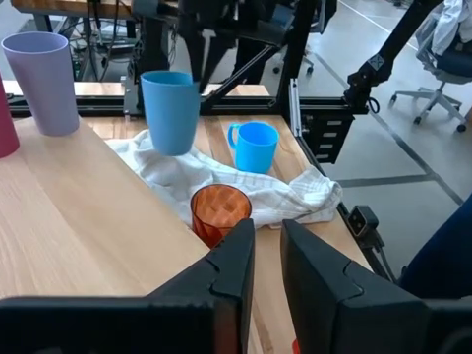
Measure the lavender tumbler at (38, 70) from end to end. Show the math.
Real span ≈ 14.2 cm
Endpoints: (33, 33), (48, 135)
Span in pixels = √((48 - 33)² + (135 - 33)²) = 103 px
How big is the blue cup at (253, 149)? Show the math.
Real span ≈ 10.9 cm
Endpoints: (253, 122), (253, 172)
Span in pixels = 172 - 122 = 50 px
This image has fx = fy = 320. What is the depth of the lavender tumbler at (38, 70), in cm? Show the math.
Distance = focal length · real span / span in pixels = 320 · 14.2 / 103 = 44.1 cm
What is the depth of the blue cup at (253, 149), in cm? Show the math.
Distance = focal length · real span / span in pixels = 320 · 10.9 / 50 = 69.8 cm
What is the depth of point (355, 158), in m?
2.294
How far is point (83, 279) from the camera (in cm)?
31.3
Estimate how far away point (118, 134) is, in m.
0.745
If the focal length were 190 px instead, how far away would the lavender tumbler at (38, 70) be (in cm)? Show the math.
Distance = focal length · real span / span in pixels = 190 · 14.2 / 103 = 26.2 cm
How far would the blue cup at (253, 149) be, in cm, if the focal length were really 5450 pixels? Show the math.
Distance = focal length · real span / span in pixels = 5450 · 10.9 / 50 = 1188.1 cm
